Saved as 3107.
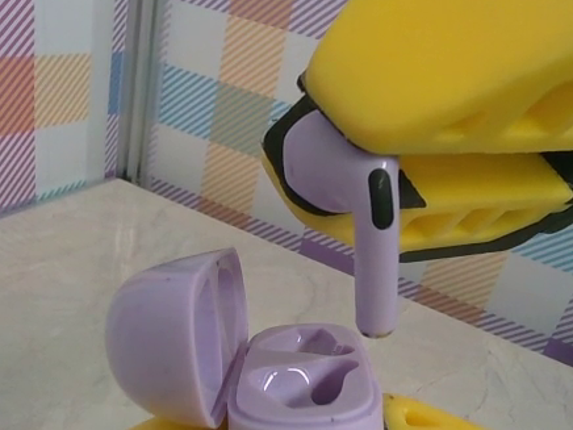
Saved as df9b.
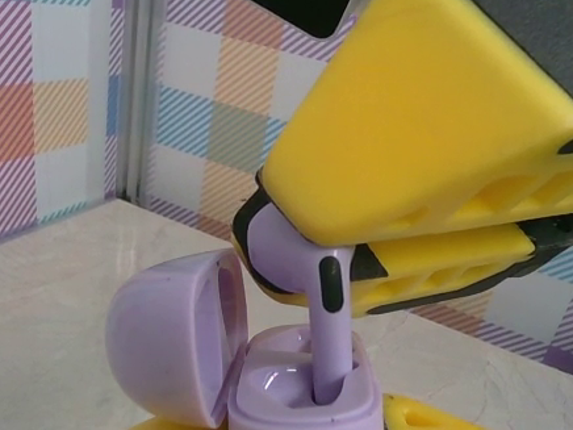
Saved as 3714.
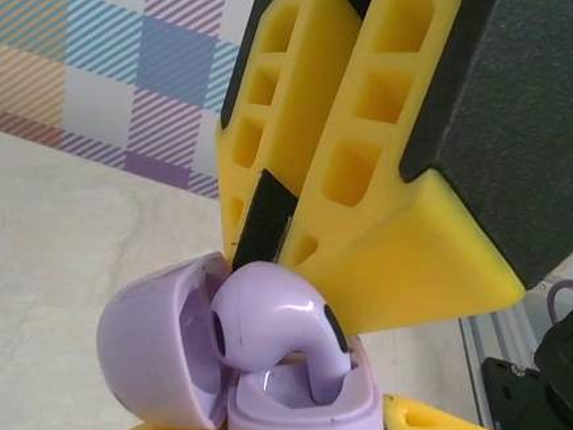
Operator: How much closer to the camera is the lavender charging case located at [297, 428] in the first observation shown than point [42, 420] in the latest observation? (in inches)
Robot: 11 inches
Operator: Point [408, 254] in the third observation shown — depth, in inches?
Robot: roughly 3 inches
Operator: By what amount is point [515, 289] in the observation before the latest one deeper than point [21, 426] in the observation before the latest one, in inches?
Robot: roughly 10 inches
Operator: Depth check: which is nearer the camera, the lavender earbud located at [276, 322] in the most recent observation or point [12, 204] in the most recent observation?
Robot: the lavender earbud located at [276, 322] in the most recent observation
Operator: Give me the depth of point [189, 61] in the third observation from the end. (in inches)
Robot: roughly 29 inches
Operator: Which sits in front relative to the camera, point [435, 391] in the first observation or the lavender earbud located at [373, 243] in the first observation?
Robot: the lavender earbud located at [373, 243] in the first observation
